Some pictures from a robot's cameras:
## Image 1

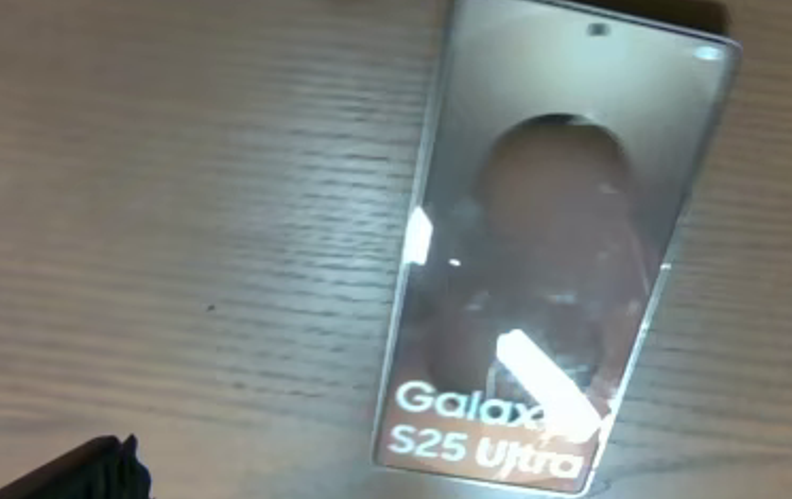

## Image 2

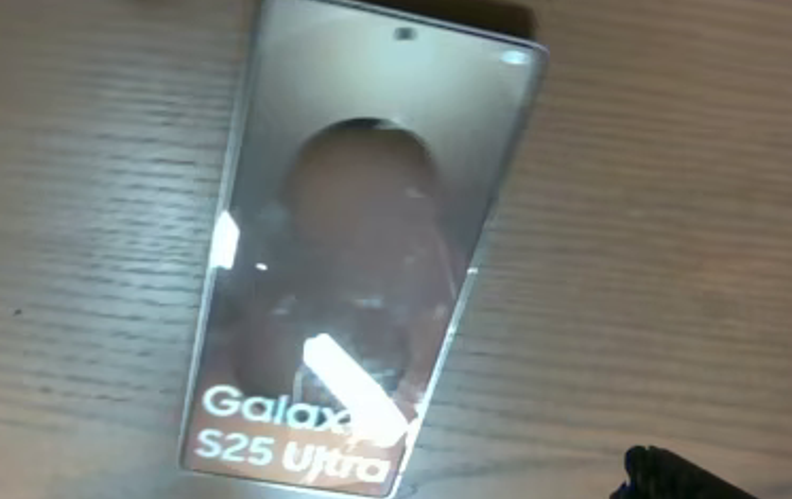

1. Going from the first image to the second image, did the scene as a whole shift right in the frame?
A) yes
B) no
B
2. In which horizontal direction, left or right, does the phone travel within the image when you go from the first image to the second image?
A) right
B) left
B
